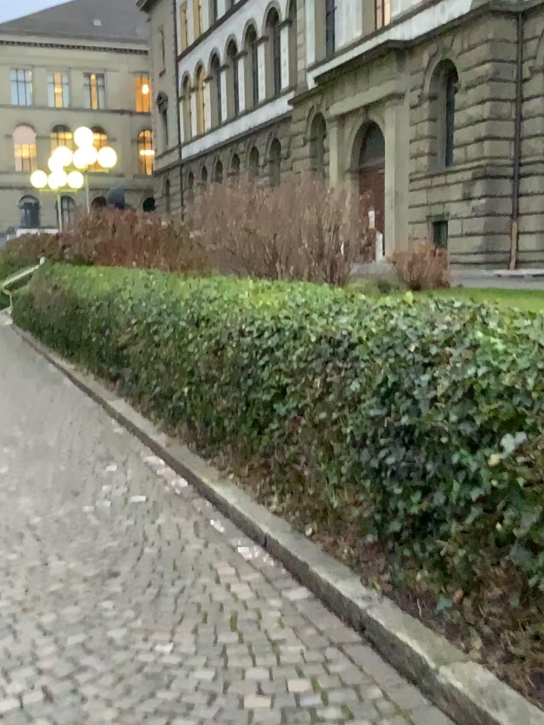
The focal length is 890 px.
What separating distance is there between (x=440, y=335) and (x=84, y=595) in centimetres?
196

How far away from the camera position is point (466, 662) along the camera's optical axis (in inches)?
115

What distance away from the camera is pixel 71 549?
4518 mm

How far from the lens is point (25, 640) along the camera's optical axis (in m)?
3.43

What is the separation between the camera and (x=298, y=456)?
4.90 meters

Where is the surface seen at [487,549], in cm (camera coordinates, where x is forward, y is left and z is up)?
(328, -80, -70)

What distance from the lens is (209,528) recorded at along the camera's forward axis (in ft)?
15.9

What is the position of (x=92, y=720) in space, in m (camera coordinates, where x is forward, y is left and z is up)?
(2.80, 0.57, -1.14)

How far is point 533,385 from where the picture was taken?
3.14 metres

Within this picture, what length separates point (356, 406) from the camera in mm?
4267

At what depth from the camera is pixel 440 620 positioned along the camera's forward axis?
3287 mm

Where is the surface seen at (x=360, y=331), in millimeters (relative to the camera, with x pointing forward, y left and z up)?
(4599, -464, 162)

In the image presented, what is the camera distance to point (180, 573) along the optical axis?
4.13m
